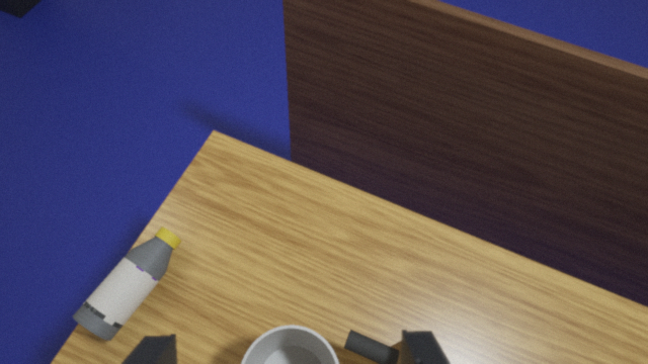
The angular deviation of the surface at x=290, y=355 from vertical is 90°.
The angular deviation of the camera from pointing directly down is 28°.
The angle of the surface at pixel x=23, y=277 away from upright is 90°.
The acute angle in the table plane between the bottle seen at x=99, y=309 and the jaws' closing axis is 58°.
